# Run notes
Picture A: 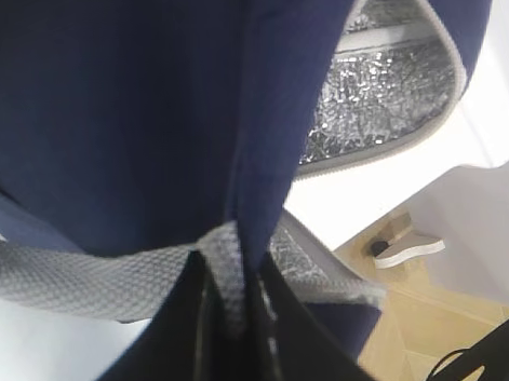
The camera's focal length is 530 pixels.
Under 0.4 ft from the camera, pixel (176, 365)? Yes.
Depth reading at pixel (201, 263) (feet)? About 0.4 ft.
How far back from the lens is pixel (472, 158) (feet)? About 1.4 ft.
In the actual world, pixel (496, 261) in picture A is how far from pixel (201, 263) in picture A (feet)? About 4.5 ft.
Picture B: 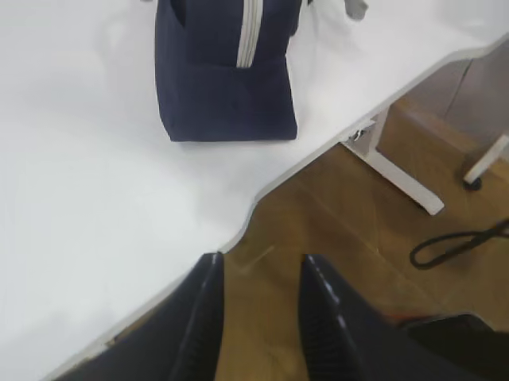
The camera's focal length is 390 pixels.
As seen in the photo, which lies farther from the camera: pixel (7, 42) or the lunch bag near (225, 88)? Pixel (7, 42).
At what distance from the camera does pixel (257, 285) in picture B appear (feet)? About 3.3 ft.
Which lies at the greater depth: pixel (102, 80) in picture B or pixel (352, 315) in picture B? Pixel (102, 80) in picture B.
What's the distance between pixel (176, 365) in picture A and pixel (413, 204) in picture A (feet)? About 4.8 ft.
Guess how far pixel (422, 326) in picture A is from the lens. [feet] About 5.3 ft.
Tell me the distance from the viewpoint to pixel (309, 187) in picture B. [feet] About 3.9 ft.
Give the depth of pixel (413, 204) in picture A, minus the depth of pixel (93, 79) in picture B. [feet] 3.2 ft.
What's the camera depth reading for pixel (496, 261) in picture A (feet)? About 4.4 ft.
